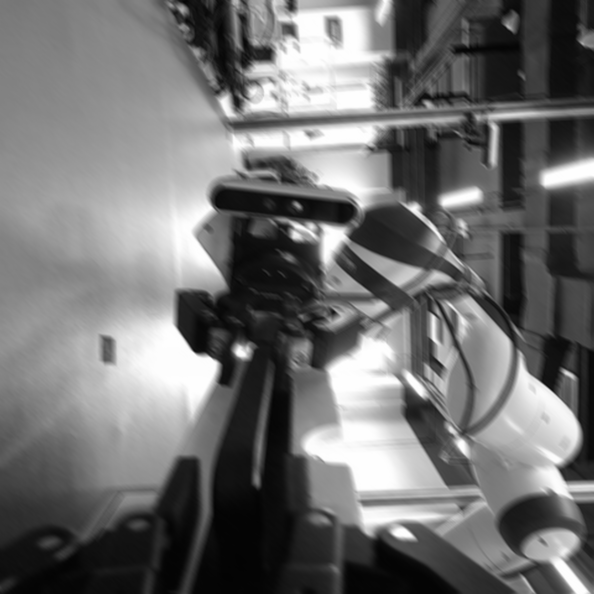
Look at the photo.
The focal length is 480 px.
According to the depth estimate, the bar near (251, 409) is 171 millimetres from the camera.
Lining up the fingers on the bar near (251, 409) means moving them 3 millimetres to the right and 24 millimetres up.
